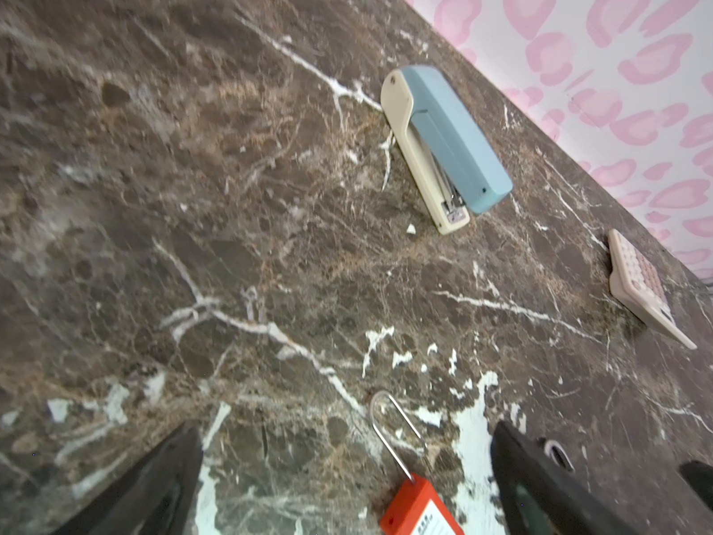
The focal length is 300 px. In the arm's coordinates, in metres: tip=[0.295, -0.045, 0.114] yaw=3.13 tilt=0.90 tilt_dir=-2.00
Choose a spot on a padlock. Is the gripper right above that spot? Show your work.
Padlock: pixel (417, 513)
Where the gripper would land: (259, 411)
Offset right in the image ≈ 0.102 m
Offset up in the image ≈ -0.060 m
Image right, in the arm's axes = (cos(yaw), sin(yaw)) = (cos(3.13), sin(3.13)) = (-1.000, 0.012)
Image up, in the arm's axes = (-sin(yaw), cos(yaw)) = (-0.012, -1.000)
Move = offset right × image right + offset up × image up = 0.102 × (-1.000, 0.012) + (-0.060) × (-0.012, -1.000) = (-0.101, 0.061) m
Target = tip + move = (0.295, -0.045) + (-0.101, 0.061) = (0.194, 0.016) m
Length of the move = √((-0.101)² + 0.061²) = 0.118 m
Lined up (within 0.02 m)? 0.118 ≥ 0.02, so no
